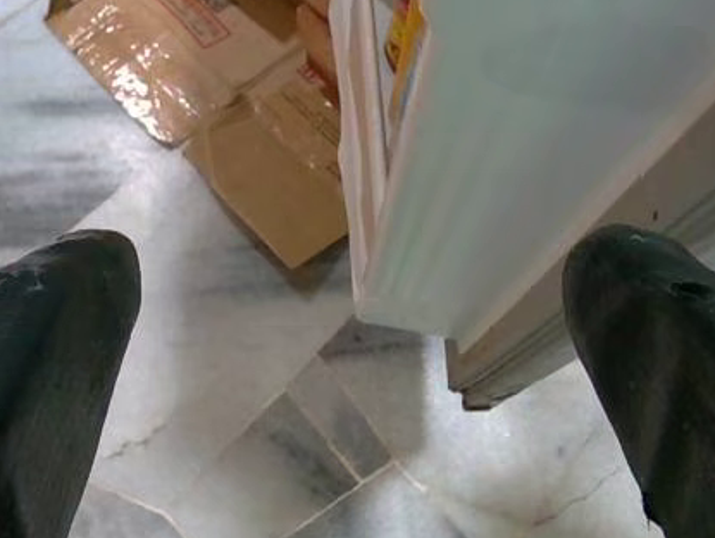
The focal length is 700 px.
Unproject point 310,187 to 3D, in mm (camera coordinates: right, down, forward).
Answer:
(-55, -94, 798)

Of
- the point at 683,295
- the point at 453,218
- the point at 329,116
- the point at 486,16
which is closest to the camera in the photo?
the point at 683,295

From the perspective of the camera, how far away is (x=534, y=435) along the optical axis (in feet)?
2.396

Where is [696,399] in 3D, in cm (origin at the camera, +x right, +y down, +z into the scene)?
(3.4, 1.3, 7.5)

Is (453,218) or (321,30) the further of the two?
(321,30)

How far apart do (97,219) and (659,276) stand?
2.578 ft

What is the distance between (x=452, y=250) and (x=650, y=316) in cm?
29.2

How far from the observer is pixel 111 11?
34.59 inches

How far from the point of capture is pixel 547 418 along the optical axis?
0.737m

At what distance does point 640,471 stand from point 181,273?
0.723m

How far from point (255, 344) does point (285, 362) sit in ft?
0.123

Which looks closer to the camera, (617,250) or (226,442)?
(617,250)

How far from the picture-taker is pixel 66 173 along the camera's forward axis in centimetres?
80.6

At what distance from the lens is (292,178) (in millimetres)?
800

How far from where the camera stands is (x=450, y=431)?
0.728m

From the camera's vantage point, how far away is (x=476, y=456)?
0.721 meters

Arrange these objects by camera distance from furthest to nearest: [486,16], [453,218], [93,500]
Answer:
[93,500] > [453,218] > [486,16]

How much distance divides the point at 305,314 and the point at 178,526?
0.800 ft

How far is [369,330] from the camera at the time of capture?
0.760m

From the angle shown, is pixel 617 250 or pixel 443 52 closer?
pixel 617 250

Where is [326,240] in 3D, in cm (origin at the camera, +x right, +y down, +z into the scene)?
(-3.6, -3.2, 77.3)

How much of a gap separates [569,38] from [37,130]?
2.534 feet

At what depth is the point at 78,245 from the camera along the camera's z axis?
0.086 meters
